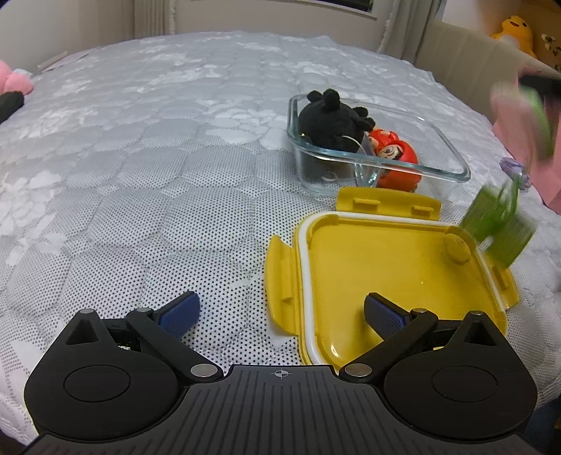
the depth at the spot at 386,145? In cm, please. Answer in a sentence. From the viewpoint of this photo, the spot at 386,145 is 24.6 centimeters away.
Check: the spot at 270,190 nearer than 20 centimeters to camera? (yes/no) No.
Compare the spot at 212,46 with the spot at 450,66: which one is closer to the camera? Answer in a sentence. Of the two, the spot at 212,46 and the spot at 450,66, the one nearest the camera is the spot at 212,46.
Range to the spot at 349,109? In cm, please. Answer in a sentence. Relative to the camera, the spot at 349,109 sits at a depth of 23.9 centimeters.
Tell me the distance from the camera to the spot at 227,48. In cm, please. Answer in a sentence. The camera sees the spot at 227,48 at a depth of 66.0 centimeters.
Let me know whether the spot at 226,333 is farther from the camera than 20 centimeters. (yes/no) No.
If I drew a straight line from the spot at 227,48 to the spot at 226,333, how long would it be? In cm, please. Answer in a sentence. A string stretched from the spot at 227,48 to the spot at 226,333 would measure 82.3 centimeters.
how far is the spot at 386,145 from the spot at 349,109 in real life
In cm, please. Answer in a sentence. The distance separating the spot at 349,109 and the spot at 386,145 is roughly 5.4 centimeters.
